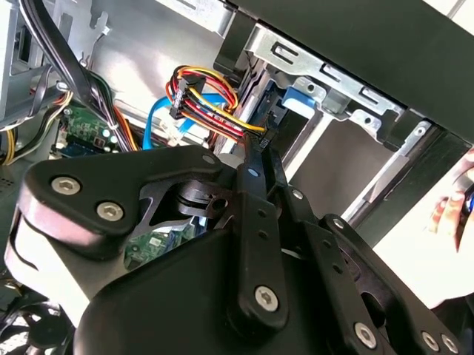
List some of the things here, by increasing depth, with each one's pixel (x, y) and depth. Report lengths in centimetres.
black cable bundle: [90, 89], 20.7 cm
green circuit board: [82, 125], 30.5 cm
green circuit board: [139, 250], 38.8 cm

